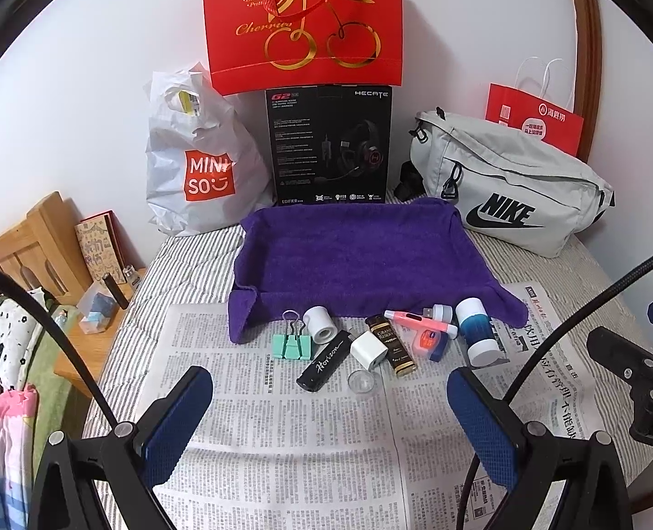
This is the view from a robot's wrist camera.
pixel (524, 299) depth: 326 mm
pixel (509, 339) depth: 287 mm
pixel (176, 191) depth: 420 mm
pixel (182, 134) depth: 329 mm
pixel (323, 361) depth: 274 mm
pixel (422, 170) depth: 499 mm
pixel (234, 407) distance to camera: 245 mm
